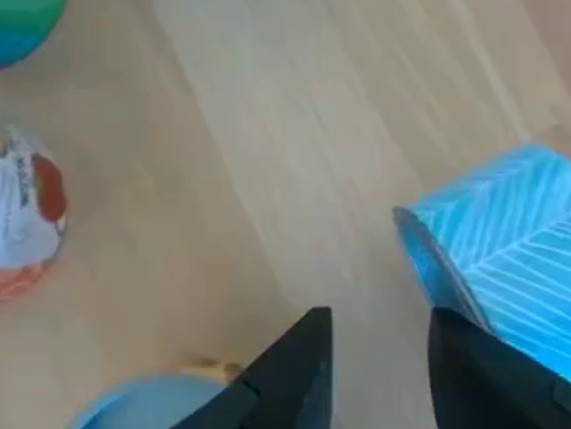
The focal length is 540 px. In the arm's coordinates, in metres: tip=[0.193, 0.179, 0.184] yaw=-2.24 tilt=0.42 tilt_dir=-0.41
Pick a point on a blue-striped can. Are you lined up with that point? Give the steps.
Blue-striped can: at (547, 276)
Spot straight below the gripper: (395, 306)
Offset right in the image ≈ 0.028 m
Offset up in the image ≈ 0.010 m
Image right, in the arm's axes = (cos(yaw), sin(yaw)) = (cos(-2.24), sin(-2.24)) = (-0.620, -0.784)
Image up, in the arm's axes = (-sin(yaw), cos(yaw)) = (0.784, -0.620)
Move = offset right × image right + offset up × image up = 0.028 × (-0.620, -0.784) + 0.010 × (0.784, -0.620) = (-0.010, -0.028) m
New position = tip + move = (0.193, 0.179) + (-0.010, -0.028) = (0.183, 0.151) m
Length of the move = √((-0.010)² + (-0.028)²) = 0.030 m
Lined up (within 0.02 m)? 0.030 ≥ 0.02, so no
